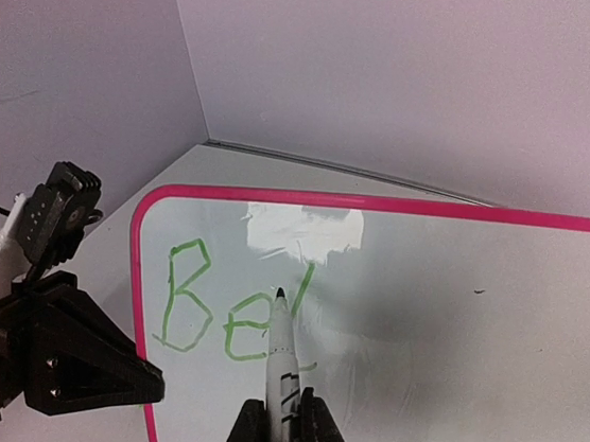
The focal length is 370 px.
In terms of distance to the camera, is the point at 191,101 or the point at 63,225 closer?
the point at 63,225

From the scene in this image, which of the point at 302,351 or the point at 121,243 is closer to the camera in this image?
the point at 302,351

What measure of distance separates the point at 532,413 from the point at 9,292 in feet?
0.950

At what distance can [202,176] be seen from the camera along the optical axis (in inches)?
26.01

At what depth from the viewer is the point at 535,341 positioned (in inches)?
5.42

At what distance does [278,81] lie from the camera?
0.614 m

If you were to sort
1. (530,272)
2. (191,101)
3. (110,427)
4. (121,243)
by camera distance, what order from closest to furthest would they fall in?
1. (530,272)
2. (110,427)
3. (121,243)
4. (191,101)

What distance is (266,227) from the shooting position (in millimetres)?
165

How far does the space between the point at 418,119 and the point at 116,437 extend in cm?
57.8

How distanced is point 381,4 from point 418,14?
2.10 inches

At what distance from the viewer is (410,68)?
1.564 ft

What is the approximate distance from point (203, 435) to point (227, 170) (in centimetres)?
53.8

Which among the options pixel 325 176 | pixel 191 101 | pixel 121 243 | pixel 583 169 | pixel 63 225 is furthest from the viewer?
pixel 191 101

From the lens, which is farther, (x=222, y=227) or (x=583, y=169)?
(x=583, y=169)

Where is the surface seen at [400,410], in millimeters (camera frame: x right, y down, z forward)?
(51, 90, 154)

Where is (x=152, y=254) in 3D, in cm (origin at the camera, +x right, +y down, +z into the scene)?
(-7.4, 1.7, 17.9)

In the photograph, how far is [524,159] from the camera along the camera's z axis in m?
0.463

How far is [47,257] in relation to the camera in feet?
0.532

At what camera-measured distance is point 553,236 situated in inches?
5.29

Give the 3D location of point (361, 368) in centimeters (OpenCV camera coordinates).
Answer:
(3.1, 6.8, 15.8)

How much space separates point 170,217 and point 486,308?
0.510ft

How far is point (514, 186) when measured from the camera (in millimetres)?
499

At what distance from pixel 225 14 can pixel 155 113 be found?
0.238 metres
